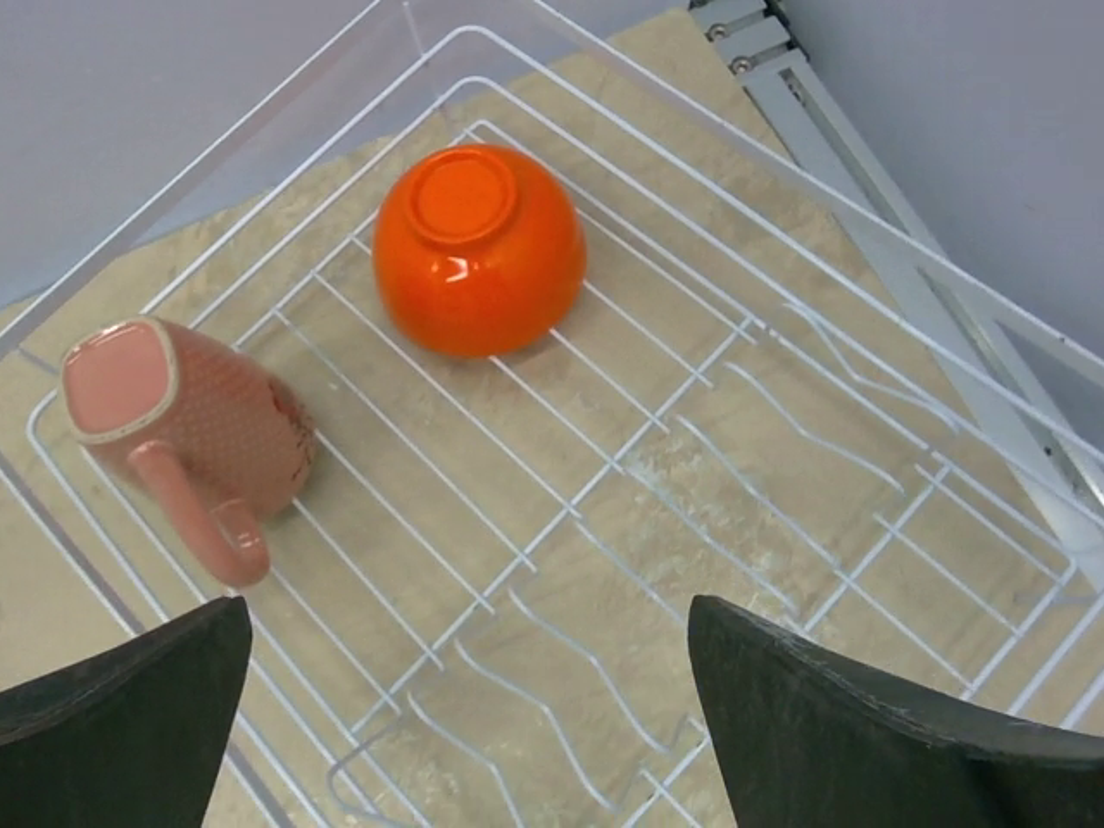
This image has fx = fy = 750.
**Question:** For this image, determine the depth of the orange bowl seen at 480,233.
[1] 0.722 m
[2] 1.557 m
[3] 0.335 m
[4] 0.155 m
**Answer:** 3

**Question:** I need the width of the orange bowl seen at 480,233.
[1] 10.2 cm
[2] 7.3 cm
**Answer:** 1

